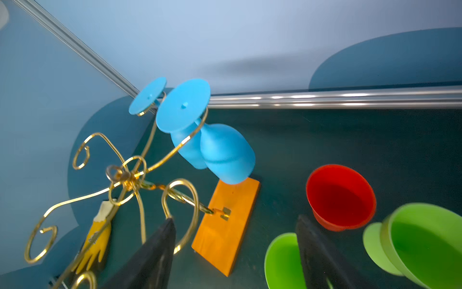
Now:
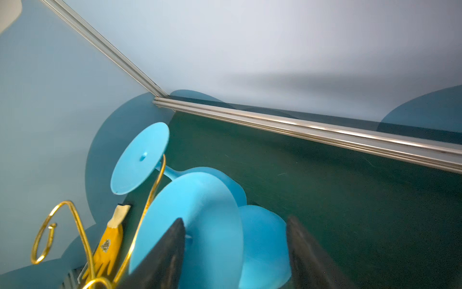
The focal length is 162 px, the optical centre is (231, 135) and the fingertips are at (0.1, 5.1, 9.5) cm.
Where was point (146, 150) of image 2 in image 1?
[151, 93]
